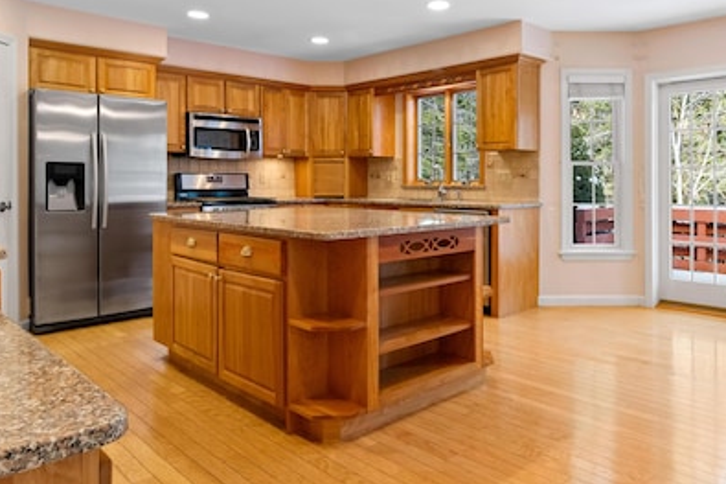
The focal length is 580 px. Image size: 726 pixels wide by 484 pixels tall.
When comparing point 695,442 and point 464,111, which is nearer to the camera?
point 695,442

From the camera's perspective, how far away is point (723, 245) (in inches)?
185

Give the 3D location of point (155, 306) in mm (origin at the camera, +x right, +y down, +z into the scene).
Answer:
(-1298, 397, 3939)

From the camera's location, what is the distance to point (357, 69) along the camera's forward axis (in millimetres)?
6465

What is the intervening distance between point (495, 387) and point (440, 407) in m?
0.42

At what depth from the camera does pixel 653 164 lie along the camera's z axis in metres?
4.92

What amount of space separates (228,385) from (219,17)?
10.5 feet

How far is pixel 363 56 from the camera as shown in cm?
632

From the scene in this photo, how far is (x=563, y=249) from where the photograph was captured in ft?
16.9

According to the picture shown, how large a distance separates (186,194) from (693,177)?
4771 mm

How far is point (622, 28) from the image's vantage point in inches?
191

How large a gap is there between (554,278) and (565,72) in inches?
73.8

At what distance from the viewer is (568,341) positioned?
4.02 metres

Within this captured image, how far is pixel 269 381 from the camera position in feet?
9.34

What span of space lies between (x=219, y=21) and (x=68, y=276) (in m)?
2.38

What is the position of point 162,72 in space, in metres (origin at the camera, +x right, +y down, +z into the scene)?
(-1.87, -1.62, 5.71)

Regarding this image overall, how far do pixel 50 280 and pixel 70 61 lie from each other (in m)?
1.74

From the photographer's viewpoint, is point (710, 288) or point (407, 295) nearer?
point (407, 295)

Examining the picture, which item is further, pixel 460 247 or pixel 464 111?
pixel 464 111

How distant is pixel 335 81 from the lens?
664 centimetres

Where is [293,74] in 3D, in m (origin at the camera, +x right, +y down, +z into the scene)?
(-0.76, -1.87, 6.51)

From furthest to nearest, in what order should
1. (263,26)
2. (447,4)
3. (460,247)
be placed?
(263,26) → (447,4) → (460,247)

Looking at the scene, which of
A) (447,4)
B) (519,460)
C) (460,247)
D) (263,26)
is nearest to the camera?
(519,460)
